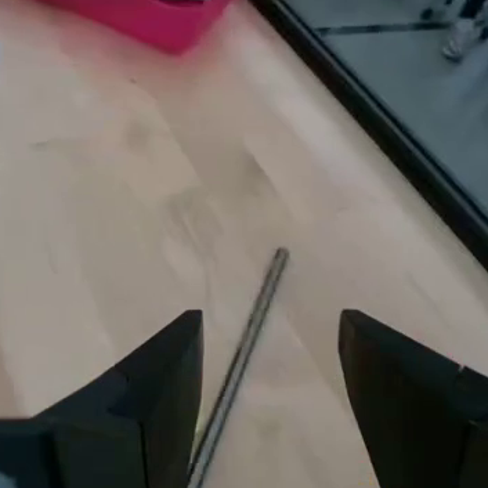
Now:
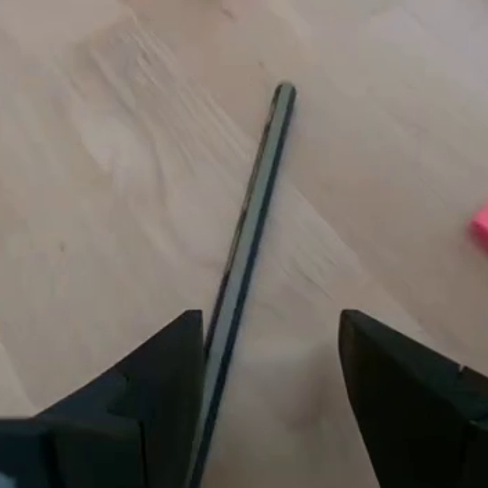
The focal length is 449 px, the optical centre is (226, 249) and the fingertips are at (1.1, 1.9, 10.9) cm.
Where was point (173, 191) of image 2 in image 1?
[215, 298]
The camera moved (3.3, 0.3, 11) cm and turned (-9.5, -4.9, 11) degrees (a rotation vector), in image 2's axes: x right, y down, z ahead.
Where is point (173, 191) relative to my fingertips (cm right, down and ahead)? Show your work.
Match in image 1: (215, 298)
Lens distortion: small
Without the rotation = (215, 298) rotated by (9.5, 4.9, -11) degrees = (256, 221)
Parallax in x = 256 - 173 = 83 px
Pixels from centre = 256 - 226 = 30 px
Depth = (focal length * move right - pixels from centre * move ahead) / parallax = (449 * 3.3 - 30 * 11) / 83 = (1481.7 - 330) / 83 = 1151.7 / 83 = 13.9 cm
Right of the camera = (x - centre x) * depth / focal length = (173 - 226) * 13.9 / 449 = -1.6 cm
Down from the camera = (y - centre y) * depth / focal length = (191 - 249) * 13.9 / 449 = -1.8 cm
Offset = (right, down, depth) - fingertips = (-1.6, -1.8, 13.9) - (1.1, 1.9, 10.9) = (-2.7, -3.7, 3.0) cm
Between the fingers? no
